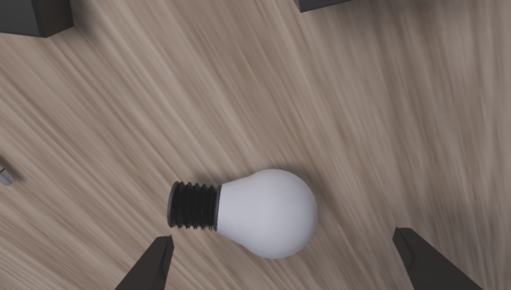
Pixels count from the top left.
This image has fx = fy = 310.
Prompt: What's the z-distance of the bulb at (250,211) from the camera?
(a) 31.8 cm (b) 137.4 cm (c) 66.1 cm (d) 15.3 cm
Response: d

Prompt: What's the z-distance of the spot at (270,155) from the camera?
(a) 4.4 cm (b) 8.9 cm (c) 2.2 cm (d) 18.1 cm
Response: d

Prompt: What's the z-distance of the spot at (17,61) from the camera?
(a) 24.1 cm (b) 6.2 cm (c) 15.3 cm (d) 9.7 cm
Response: c

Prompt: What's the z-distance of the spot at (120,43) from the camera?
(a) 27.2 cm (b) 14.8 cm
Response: b

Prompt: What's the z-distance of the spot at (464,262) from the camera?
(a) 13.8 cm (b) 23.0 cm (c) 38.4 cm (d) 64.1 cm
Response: b

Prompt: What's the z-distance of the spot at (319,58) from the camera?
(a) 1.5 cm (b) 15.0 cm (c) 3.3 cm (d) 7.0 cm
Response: b

